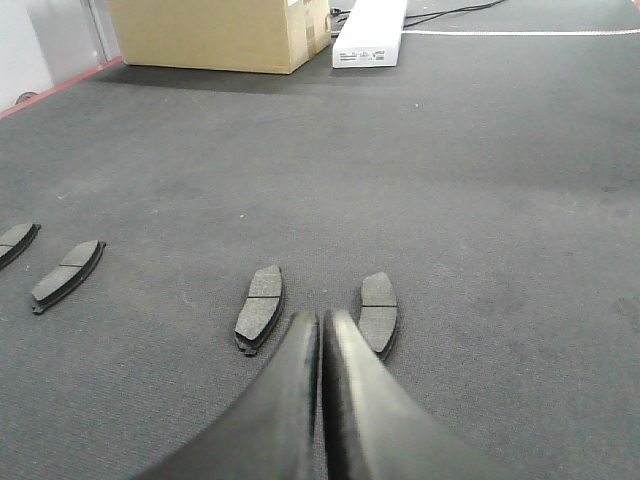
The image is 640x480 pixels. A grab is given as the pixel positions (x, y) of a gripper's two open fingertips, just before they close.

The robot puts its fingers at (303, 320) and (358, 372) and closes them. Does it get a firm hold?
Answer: No

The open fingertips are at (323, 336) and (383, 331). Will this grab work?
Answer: No

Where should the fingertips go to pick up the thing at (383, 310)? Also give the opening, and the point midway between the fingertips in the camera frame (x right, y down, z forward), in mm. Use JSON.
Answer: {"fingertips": [[350, 315], [408, 316]], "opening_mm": 54, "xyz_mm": [56, 87, 461]}

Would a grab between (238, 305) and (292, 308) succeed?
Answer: Yes

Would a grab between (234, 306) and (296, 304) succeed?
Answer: Yes

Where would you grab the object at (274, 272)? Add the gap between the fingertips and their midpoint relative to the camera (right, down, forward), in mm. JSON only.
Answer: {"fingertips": [[237, 305], [293, 307]], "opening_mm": 56, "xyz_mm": [-53, 82, 484]}

